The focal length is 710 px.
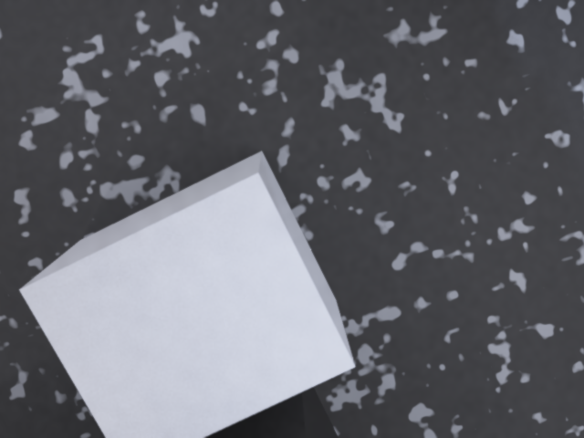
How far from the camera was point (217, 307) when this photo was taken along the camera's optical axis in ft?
0.435

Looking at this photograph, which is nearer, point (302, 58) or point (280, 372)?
point (280, 372)

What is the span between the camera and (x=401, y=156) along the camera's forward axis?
0.171 meters

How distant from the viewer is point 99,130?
0.167 meters

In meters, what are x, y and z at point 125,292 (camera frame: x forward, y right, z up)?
(0.131, -0.031, -0.014)

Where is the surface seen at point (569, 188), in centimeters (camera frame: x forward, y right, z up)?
(17.3, 6.8, 0.7)

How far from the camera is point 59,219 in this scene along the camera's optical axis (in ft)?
0.562

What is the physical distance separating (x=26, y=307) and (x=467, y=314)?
11.0 cm

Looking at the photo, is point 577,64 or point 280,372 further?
point 577,64

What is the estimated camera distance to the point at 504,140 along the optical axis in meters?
0.170

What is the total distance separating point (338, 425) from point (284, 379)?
0.055 m

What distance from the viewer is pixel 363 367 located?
0.592 feet

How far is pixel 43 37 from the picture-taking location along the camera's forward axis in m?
0.163

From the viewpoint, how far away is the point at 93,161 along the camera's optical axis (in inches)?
6.65

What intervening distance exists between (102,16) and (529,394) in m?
0.141

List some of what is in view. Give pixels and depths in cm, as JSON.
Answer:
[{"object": "block", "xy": [192, 310], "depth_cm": 13.2}]

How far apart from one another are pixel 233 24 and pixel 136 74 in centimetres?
2.5
